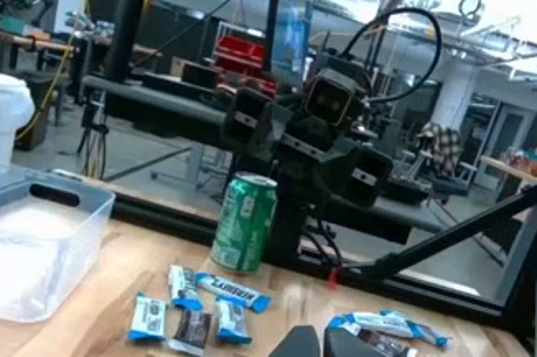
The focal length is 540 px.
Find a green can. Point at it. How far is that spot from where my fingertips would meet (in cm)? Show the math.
Where the fingertips would meet: at (322, 350), depth ≈ 11.0 cm
Green can: at (247, 209), depth ≈ 65.3 cm
Forward = object depth - fingertip depth = 65.3 - 11.0 = 54.3 cm
Right of the fingertips ≈ -4.1 cm
Down from the fingertips ≈ -7.7 cm
Straight-line distance = √(forward² + right² + down²) = √(54.3² + (-4.1)² + (-7.7)²) = 55.0 cm
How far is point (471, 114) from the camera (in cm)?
430.3
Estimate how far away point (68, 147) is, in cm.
409.7
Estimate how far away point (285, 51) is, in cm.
99.7
